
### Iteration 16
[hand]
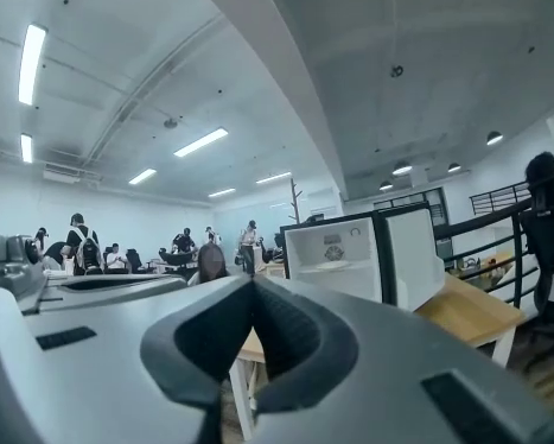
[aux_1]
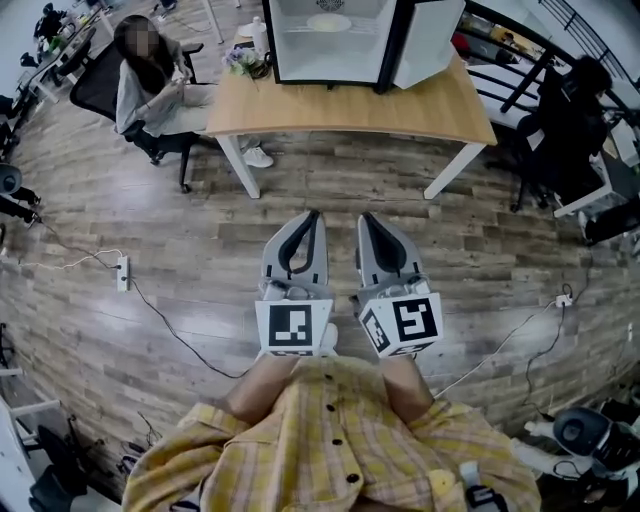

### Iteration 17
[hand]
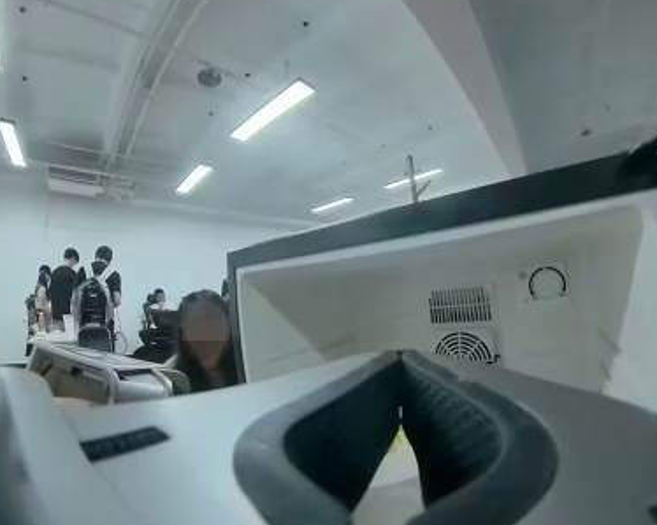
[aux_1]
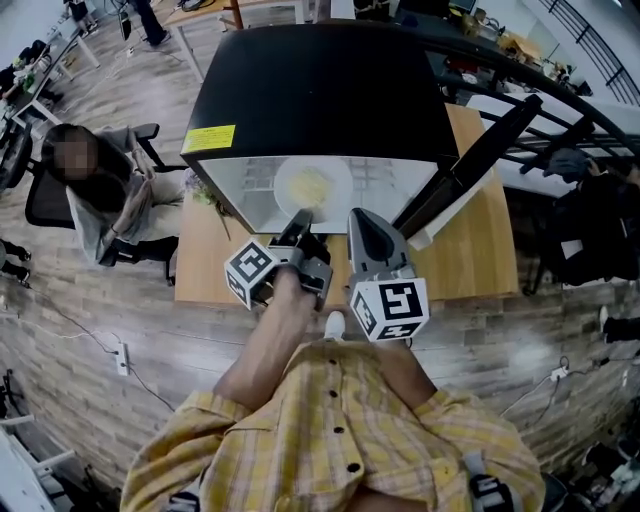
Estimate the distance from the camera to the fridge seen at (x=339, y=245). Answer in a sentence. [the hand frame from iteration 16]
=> I'd say 3.0 feet.
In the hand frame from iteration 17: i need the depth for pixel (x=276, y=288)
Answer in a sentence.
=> I'd say 1.1 feet.
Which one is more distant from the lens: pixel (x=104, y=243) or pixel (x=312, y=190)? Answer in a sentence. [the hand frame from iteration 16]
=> Pixel (x=312, y=190) is farther.
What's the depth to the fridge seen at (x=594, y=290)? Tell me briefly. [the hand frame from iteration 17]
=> Around 0.7 feet.
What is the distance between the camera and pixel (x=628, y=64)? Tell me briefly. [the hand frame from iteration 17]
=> 4.3 feet from the camera.
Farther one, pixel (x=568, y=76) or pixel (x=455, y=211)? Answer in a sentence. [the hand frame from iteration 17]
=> That's pixel (x=568, y=76).
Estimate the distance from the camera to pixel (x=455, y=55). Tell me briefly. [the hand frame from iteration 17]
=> Maybe 2.9 feet.
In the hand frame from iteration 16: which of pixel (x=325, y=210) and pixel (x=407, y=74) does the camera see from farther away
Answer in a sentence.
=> It's pixel (x=325, y=210).
